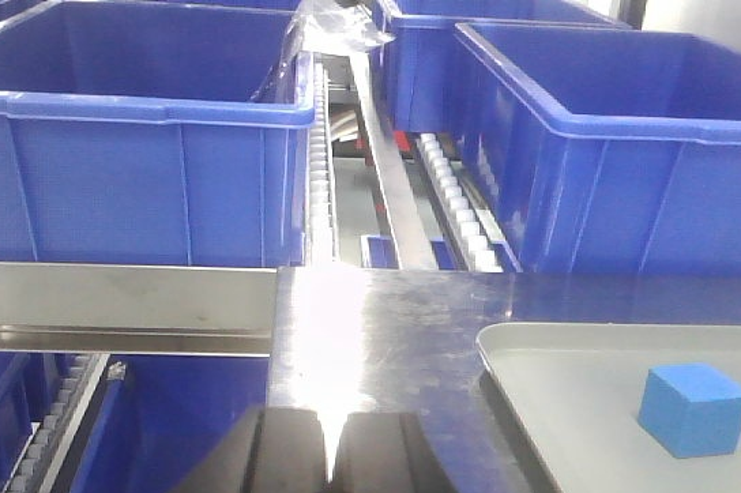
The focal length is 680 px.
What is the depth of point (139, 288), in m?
0.613
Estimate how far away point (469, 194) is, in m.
0.828
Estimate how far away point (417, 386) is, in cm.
41.4
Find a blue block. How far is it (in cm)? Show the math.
Pixel: (696, 410)
Edges: (681, 457), (704, 363)
Apparent size = √((704 − 681)² + (457 − 363)²) = 97 px
Actual size ≈ 5.3 cm
Depth = focal length × actual size / apparent size = 680 × 5.3 / 97 = 37.2 cm
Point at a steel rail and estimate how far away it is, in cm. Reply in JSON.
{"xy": [75, 304], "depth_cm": 62.1}
